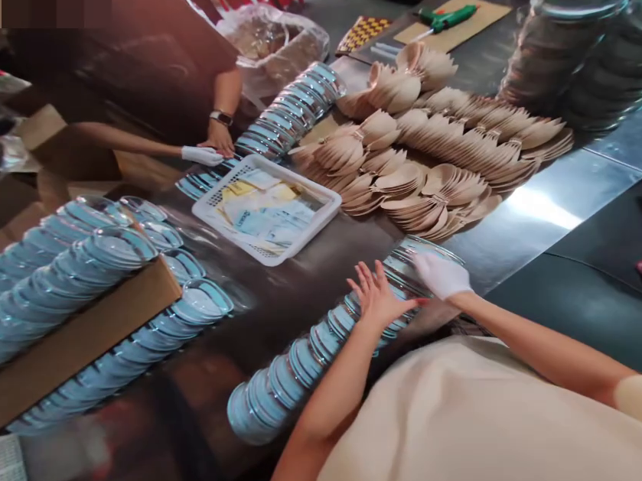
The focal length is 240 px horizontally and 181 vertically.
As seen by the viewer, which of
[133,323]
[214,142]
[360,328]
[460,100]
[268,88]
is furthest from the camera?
[268,88]

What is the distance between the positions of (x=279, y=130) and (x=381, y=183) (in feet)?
1.465

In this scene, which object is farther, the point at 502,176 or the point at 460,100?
the point at 460,100

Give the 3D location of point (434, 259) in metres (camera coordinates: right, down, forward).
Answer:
(0.222, 0.051, 0.446)

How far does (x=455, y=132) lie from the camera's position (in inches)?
23.06

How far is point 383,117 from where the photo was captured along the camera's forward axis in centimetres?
59.8

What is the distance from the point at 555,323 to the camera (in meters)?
1.195

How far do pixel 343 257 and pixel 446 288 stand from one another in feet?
1.219

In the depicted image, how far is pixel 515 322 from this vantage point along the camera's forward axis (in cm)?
31.3

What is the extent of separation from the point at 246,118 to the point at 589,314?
2.004 metres

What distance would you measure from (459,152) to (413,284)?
45.7cm

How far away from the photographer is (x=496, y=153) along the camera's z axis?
1.721 feet

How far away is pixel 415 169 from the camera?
62.3 cm

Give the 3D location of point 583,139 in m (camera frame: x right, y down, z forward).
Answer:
(0.685, -0.351, 0.524)

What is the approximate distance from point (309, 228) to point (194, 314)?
466 millimetres

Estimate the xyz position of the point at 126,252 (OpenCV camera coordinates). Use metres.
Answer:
(-0.560, 0.046, 0.824)

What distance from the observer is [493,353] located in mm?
354

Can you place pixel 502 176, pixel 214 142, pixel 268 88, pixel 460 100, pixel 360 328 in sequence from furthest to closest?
pixel 268 88, pixel 214 142, pixel 460 100, pixel 502 176, pixel 360 328

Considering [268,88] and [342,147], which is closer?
[342,147]

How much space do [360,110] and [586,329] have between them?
72.09 inches

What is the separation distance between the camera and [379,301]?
18.43 inches

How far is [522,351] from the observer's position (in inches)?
11.94

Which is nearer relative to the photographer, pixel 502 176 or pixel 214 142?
pixel 502 176
